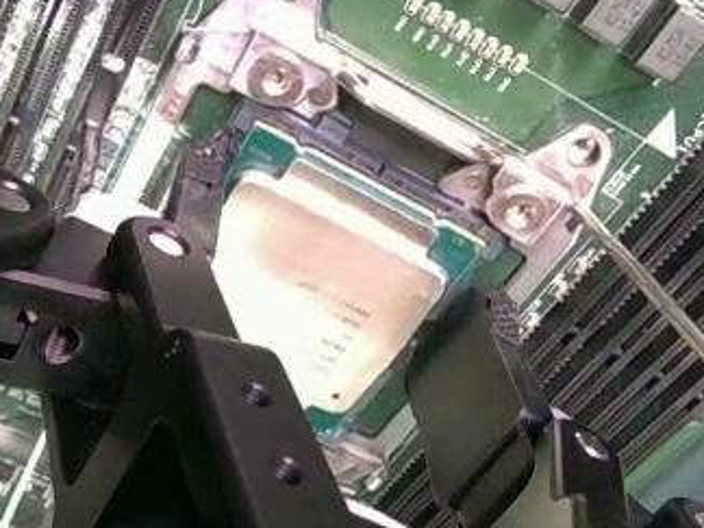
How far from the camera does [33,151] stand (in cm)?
14.4

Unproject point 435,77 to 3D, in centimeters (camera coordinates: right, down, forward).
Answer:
(1.3, -3.0, 14.1)

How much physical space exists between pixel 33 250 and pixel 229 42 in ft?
0.160

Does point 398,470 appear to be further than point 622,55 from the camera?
Yes

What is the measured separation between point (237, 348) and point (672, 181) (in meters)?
0.091

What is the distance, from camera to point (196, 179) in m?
0.142

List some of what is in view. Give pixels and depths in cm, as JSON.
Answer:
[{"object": "cpu", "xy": [331, 287], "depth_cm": 15.2}]

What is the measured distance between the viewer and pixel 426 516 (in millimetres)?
191

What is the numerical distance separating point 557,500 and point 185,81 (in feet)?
0.278

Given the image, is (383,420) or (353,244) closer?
(353,244)

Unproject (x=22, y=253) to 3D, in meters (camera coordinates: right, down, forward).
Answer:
(-0.040, -0.001, 0.102)

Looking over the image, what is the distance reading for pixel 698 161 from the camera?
0.150 meters

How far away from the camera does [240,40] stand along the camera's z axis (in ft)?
0.441

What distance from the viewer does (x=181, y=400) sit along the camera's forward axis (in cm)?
8.7

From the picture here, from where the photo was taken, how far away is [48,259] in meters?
0.111

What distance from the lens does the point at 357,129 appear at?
14.4 cm

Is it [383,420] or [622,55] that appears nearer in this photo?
[622,55]

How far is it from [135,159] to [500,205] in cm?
6.2
